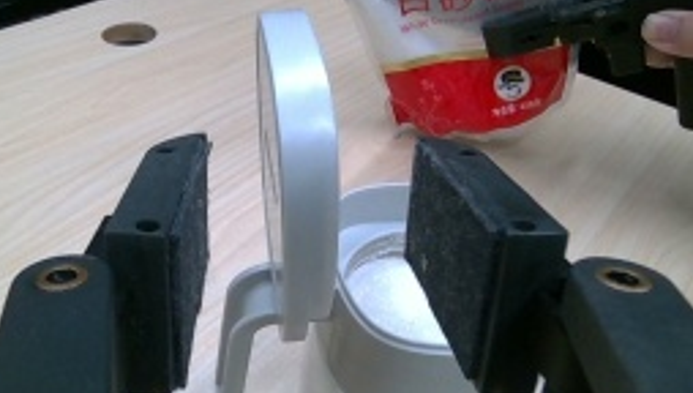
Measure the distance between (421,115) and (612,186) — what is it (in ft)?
0.446

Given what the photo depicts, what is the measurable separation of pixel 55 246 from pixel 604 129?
40.1 cm

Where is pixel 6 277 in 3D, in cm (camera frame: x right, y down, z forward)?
(-17.7, 4.2, 29.0)

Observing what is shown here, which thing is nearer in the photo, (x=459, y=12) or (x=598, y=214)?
(x=459, y=12)

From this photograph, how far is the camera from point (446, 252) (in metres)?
0.099

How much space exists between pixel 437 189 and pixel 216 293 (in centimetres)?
22.4

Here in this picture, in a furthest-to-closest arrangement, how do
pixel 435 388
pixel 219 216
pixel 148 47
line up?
pixel 148 47, pixel 219 216, pixel 435 388

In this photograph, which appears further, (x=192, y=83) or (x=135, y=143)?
(x=192, y=83)

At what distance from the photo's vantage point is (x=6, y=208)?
0.327 meters

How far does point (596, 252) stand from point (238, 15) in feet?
1.268

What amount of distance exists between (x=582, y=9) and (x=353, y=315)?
0.865ft

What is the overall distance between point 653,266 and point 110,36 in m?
0.450

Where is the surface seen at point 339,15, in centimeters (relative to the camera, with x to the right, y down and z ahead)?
(-0.8, -18.3, 59.8)

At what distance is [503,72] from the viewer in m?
0.392

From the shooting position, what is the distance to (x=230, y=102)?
0.447 metres

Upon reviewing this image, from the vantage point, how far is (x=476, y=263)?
8.8 cm

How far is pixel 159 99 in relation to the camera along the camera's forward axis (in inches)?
17.19

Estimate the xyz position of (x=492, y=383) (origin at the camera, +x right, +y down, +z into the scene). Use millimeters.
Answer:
(21, 27, 89)

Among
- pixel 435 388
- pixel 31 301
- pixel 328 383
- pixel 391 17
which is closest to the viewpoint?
pixel 31 301

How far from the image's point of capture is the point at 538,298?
8.4cm

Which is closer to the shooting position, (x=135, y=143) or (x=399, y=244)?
(x=399, y=244)

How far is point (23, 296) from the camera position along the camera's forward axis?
0.065 m

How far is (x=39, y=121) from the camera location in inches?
15.62
